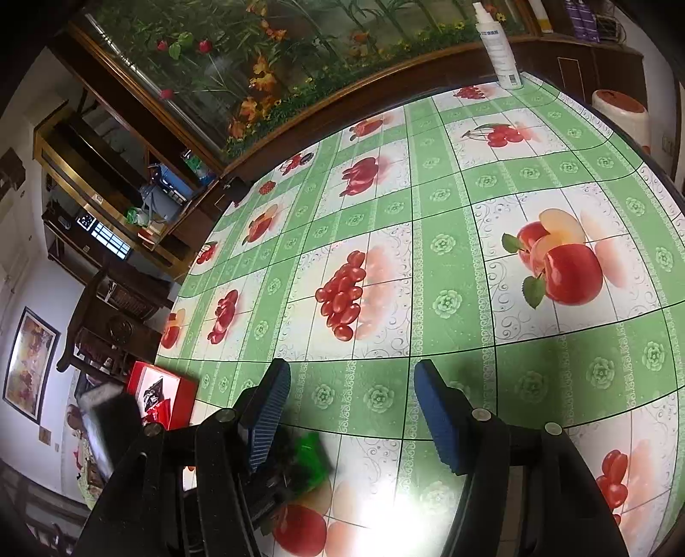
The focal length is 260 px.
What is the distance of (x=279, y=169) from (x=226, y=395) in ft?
1.70

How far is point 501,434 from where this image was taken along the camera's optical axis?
0.06 meters

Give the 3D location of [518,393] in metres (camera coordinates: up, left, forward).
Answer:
(-0.059, -0.101, 0.126)

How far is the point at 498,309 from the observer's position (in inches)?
6.27

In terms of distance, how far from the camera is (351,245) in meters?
0.28

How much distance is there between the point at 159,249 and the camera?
1.79m

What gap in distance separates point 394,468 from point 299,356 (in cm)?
13.2

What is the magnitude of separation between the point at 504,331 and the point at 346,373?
12.1 centimetres

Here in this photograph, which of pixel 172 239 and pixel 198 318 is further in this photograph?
pixel 172 239

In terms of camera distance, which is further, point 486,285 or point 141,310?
point 141,310

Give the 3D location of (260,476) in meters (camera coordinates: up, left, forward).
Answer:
(-0.112, 0.055, 0.129)

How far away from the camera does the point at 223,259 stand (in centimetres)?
46.9

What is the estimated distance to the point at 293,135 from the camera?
1093 millimetres

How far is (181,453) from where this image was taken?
62mm

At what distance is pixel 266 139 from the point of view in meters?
1.11

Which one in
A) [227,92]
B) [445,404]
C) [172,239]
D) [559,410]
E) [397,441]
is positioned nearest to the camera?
[445,404]

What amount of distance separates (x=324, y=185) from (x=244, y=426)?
383 mm
